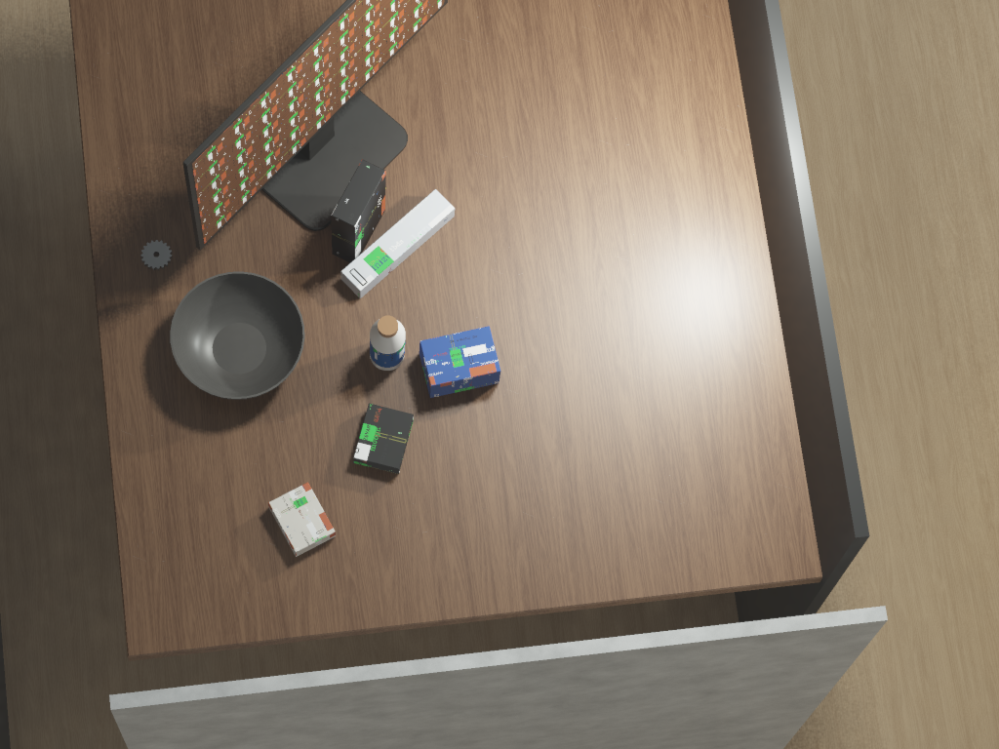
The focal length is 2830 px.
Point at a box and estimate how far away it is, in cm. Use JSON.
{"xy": [301, 519], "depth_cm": 411.2}
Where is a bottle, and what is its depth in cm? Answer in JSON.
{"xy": [387, 343], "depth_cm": 411.5}
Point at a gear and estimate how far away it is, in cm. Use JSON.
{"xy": [159, 259], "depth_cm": 424.2}
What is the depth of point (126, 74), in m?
4.340
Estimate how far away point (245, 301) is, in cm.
421.9
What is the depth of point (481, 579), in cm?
412.6
